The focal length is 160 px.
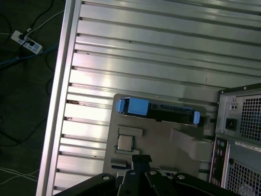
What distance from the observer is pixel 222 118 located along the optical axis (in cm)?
37.1

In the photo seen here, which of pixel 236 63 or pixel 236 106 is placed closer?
pixel 236 106

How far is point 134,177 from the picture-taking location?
105 mm

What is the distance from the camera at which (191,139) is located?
246 millimetres

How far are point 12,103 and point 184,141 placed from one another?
4.293 feet

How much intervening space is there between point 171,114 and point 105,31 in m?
0.270

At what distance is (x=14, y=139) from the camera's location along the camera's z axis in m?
1.166

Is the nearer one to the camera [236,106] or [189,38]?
[236,106]

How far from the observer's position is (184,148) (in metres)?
0.276

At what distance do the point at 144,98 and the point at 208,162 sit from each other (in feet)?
0.704

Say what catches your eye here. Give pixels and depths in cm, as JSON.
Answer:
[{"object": "disk", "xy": [163, 112], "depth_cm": 22.4}]

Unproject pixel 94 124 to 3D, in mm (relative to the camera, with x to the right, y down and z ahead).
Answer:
(-82, 58, 376)

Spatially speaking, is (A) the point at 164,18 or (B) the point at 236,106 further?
(A) the point at 164,18

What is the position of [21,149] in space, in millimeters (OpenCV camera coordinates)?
(-791, 365, 1165)

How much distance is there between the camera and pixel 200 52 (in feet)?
1.279

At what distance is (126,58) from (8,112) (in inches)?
46.98

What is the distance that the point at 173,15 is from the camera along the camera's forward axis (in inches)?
15.43

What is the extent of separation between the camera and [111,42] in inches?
15.20
